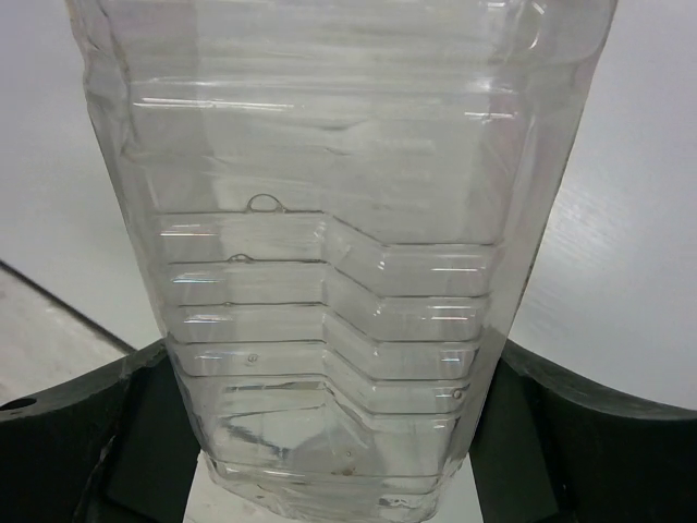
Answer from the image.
From the viewpoint of this photo, the surface at (33, 405) is 0.074 meters away.
Measured from the camera, the surface at (167, 467) is 0.104 meters away.
Ranking the surface at (112, 228) and the surface at (186, 387) by depth, the farther comes out as the surface at (112, 228).
The surface at (137, 385) and the surface at (536, 305) differ in depth, and the closer of them is the surface at (137, 385).
From where the picture was taken, the surface at (496, 359) is about 0.104 meters away.
